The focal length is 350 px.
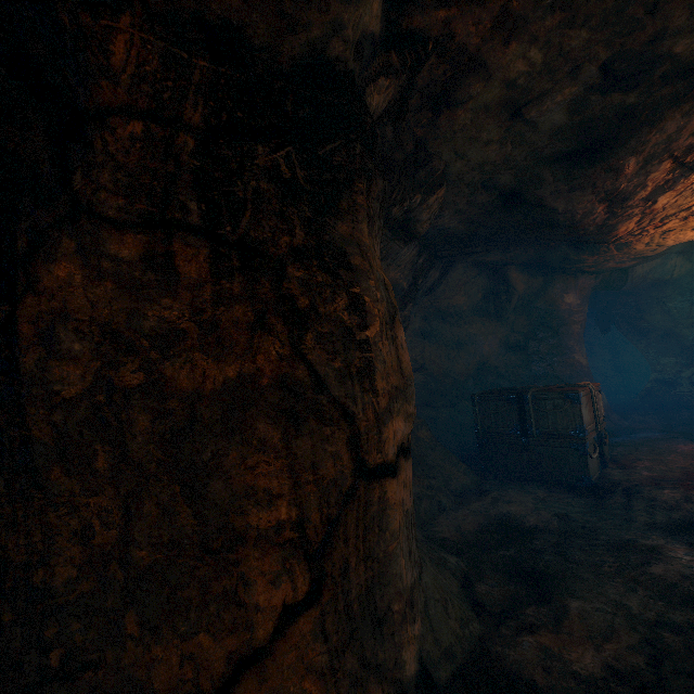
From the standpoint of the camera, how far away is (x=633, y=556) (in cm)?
381

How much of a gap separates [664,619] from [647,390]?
1528 cm

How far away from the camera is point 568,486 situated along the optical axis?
637cm

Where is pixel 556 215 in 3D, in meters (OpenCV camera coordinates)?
(3.54, -2.22, 5.86)

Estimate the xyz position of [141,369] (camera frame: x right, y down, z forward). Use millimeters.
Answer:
(-1233, 133, 2082)

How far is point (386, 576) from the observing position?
218cm

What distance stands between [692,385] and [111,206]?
1847 centimetres

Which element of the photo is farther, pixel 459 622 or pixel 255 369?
pixel 459 622

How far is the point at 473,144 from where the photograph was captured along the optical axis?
448 cm

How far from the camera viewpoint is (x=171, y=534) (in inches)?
77.3

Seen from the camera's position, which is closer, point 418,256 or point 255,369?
point 255,369

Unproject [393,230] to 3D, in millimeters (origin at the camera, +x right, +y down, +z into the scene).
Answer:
(701, -1773, 5277)

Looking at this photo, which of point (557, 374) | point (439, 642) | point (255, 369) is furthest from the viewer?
point (557, 374)

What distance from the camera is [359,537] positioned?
2064 millimetres

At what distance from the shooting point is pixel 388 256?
20.4ft

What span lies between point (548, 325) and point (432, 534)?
912cm

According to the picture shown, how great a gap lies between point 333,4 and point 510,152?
3538 millimetres

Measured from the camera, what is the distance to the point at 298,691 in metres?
1.68

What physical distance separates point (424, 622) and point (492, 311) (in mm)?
9930

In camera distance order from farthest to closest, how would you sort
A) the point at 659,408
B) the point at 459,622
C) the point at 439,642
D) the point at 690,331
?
the point at 659,408 → the point at 690,331 → the point at 459,622 → the point at 439,642

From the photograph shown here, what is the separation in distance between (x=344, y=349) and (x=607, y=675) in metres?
2.97

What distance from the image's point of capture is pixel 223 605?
1826mm
